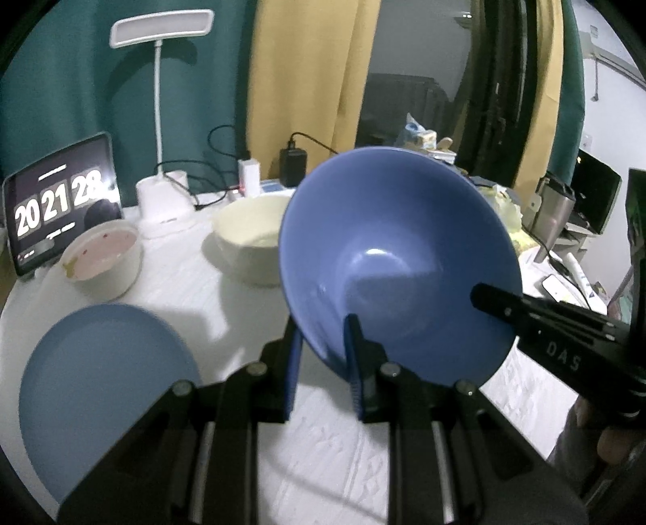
Please report the distance between the lens and the cream bowl at (x=250, y=238). (in meters) The camera is 0.306 m from the cream bowl at (x=250, y=238).
Looking at this photo, what's the depth of the spot at (x=389, y=234) (meters)? Close to 0.207 m.
How far is the spot at (x=344, y=70) from the cream bowl at (x=250, y=238) (meters)? Just about 0.347 m.
Compute the depth of the spot at (x=225, y=115) in camera coordinates. (in meters) Its depth is about 0.374 m.
Estimate depth: the spot at (x=141, y=184). (in meters) It's about 0.311 m away.
camera to the spot at (x=323, y=420) distance pls
(in meters) Approximately 0.157 m.
Depth reading at the spot at (x=472, y=197) (meters)? 0.163 m from the camera.
